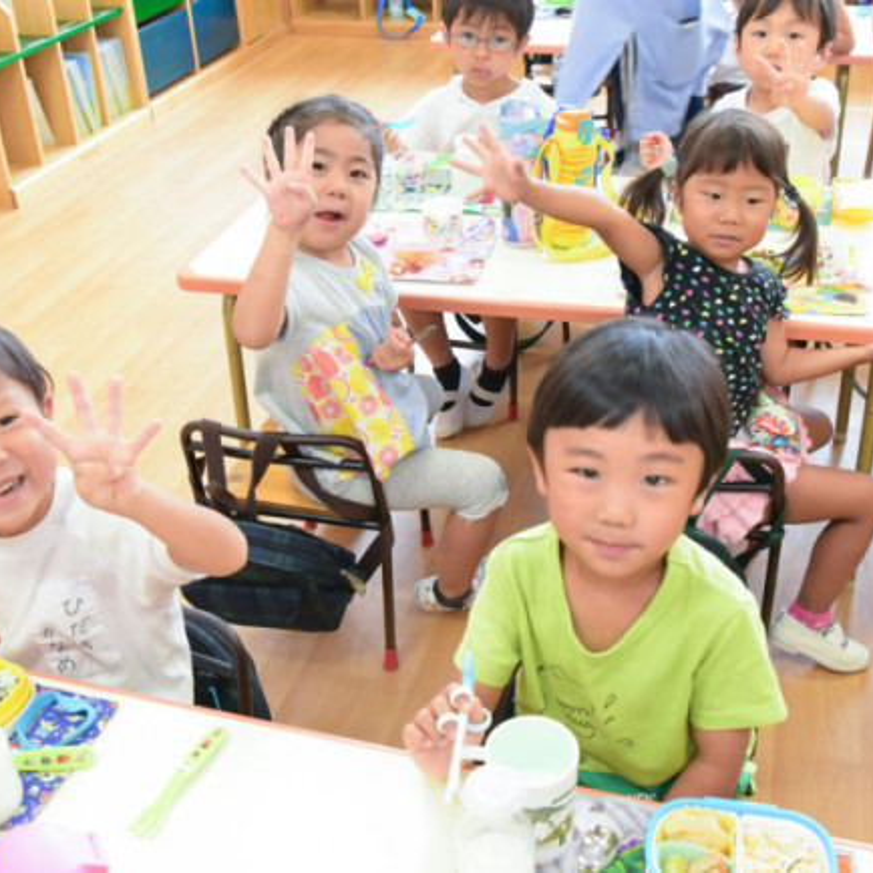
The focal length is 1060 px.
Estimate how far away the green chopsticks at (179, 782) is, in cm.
116.7
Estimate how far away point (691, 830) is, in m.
1.030
